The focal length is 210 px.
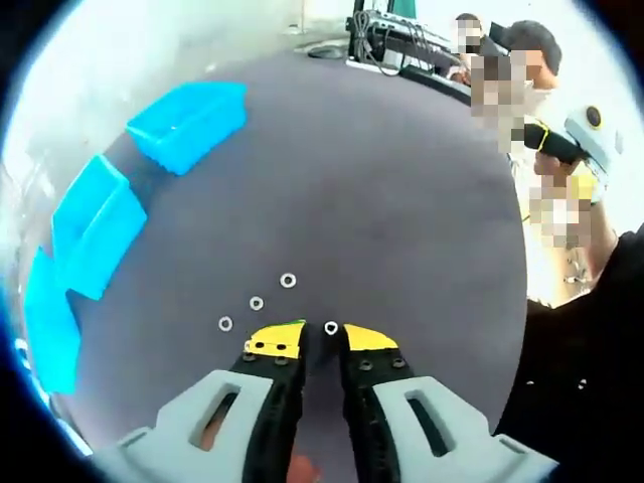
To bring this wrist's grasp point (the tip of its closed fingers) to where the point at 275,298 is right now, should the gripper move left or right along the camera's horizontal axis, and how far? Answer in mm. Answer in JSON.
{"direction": "left", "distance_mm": 32}

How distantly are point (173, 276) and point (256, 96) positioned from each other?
28.5 cm

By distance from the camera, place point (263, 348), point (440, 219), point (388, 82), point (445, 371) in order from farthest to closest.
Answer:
point (388, 82)
point (440, 219)
point (445, 371)
point (263, 348)

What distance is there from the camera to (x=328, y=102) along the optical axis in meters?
0.264

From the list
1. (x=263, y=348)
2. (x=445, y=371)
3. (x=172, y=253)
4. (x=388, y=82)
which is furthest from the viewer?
(x=388, y=82)

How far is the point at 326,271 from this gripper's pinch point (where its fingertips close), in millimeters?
31

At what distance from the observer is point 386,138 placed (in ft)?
0.739

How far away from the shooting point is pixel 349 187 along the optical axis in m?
0.182

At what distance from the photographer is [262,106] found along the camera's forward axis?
253 mm

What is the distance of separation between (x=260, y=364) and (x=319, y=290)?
0.237ft

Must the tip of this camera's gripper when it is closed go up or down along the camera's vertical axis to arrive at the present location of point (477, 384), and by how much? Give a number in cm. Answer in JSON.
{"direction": "down", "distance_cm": 6.5}

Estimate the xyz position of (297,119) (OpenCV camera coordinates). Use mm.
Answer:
(-38, -139, 235)

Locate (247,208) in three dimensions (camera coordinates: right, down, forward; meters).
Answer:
(-0.066, -0.019, 0.164)

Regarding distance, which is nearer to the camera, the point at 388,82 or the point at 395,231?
the point at 395,231

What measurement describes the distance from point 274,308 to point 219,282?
1.71 inches

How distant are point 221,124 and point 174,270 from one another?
16.2 centimetres

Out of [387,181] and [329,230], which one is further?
[387,181]

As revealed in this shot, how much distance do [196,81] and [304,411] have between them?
24.20 inches

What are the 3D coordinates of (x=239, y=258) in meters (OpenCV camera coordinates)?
(-0.063, 0.018, 0.143)

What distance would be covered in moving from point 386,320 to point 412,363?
3.6 cm

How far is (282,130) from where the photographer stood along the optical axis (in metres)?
0.221

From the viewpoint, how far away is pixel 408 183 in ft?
0.623

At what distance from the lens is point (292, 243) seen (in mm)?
152

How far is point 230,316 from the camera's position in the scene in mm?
122

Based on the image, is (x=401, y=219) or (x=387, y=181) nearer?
(x=401, y=219)

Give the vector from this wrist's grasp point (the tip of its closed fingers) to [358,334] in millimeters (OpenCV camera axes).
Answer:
(17, -3, -34)

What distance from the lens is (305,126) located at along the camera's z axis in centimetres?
22.7
